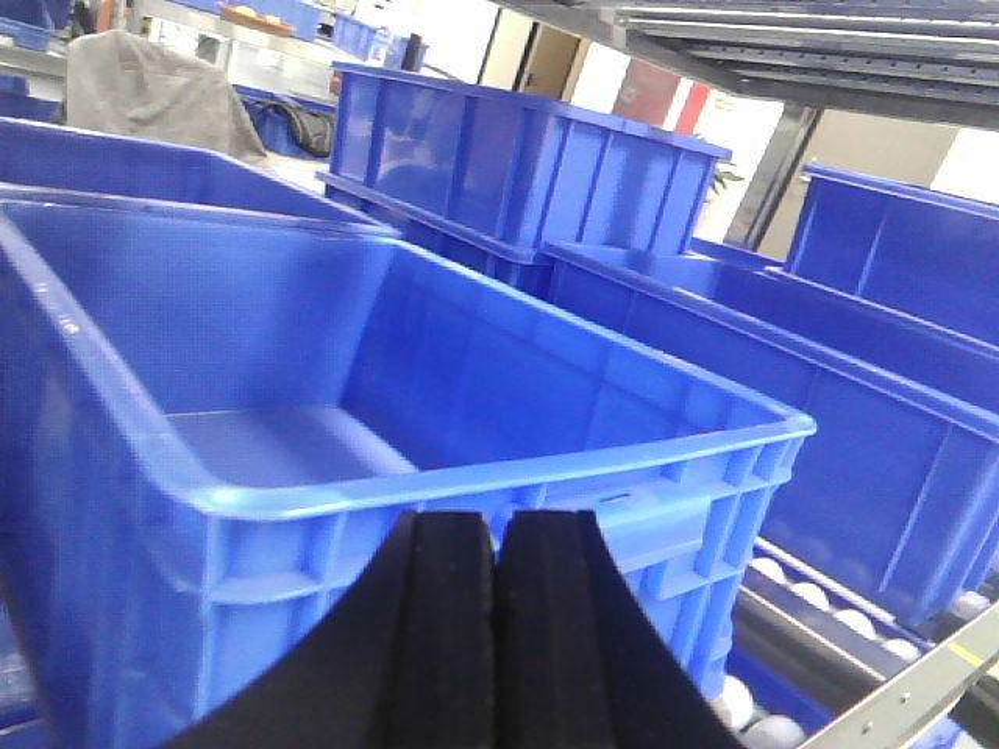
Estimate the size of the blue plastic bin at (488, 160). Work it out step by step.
True span ≈ 48.1 cm
Edges: (338, 123), (698, 213)
Span in pixels = √((698 - 338)² + (213 - 123)²) = 371 px
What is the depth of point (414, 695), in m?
0.07
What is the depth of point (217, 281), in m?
0.58
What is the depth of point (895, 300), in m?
0.97
